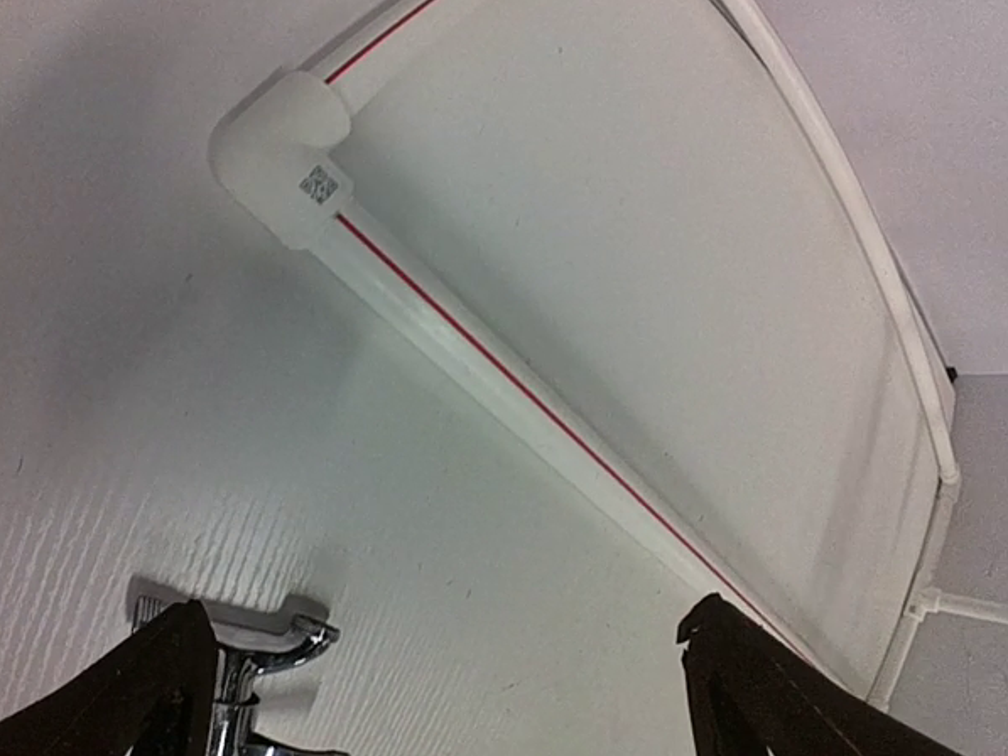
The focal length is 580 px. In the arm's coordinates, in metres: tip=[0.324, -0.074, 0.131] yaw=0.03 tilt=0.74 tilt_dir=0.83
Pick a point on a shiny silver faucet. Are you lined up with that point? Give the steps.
Shiny silver faucet: at (252, 653)
Going straight down, the gripper lands at: (275, 502)
Gap right in the image ≈ -0.016 m
Gap up in the image ≈ -0.057 m
Image right, in the arm's axes = (cos(yaw), sin(yaw)) = (cos(0.03), sin(0.03)) = (1.000, 0.030)
Image up, in the arm's axes = (-sin(yaw), cos(yaw)) = (-0.030, 1.000)
Move = gap right · image right + gap up · image up = -0.016 · (1.000, 0.030) + (-0.057) · (-0.030, 1.000) = (-0.014, -0.057) m
New position = tip + move = (0.324, -0.074) + (-0.014, -0.057) = (0.310, -0.131) m
Length of the move = √((-0.014)² + (-0.057)²) = 0.059 m
Lined up (within 0.02 m)? 0.059 ≥ 0.02, so no
